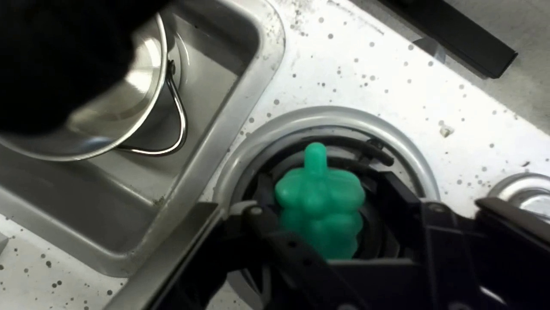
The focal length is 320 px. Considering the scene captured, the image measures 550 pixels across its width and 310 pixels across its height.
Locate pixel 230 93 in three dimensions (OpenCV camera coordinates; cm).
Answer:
(-2.5, -3.6, 18.3)

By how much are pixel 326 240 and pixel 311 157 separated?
3.5 centimetres

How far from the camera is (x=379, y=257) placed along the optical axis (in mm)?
168

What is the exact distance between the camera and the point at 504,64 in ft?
2.333

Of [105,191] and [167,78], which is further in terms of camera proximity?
[105,191]

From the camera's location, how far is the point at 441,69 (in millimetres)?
179

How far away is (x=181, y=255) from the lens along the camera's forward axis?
3.78 inches

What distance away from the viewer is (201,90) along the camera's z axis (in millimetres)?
236

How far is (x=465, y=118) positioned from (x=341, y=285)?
150 mm

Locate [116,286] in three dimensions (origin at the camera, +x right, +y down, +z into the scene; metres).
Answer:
(-0.099, 0.082, 0.198)

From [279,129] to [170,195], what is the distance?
75mm

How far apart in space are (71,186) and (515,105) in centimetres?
88.5

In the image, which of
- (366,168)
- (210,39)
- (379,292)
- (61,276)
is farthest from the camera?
(210,39)

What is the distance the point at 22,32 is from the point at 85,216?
0.126 m

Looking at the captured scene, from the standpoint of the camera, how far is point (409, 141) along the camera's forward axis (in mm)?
176

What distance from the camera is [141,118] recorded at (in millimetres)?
190

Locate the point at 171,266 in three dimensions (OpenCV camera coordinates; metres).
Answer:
(-0.030, 0.032, 0.091)

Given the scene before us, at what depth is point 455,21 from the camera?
70.5 cm

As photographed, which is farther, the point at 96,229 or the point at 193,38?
the point at 193,38

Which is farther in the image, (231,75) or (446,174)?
(231,75)

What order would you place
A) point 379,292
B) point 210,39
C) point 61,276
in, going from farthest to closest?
point 210,39, point 61,276, point 379,292

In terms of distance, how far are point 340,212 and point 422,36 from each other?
0.725 m

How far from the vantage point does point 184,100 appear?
23.6 centimetres
